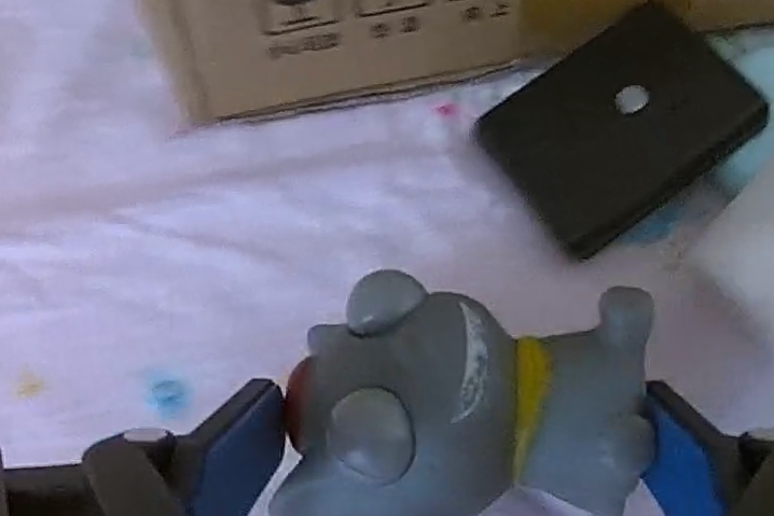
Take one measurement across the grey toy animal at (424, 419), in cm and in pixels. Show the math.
True size ~ 6.2 cm
Edges: (285, 409), (653, 437)
Apparent size = sqrt((653 - 285)**2 + (437 - 409)**2) = 369 px
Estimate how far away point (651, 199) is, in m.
0.20
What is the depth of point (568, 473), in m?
0.13
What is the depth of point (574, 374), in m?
0.13
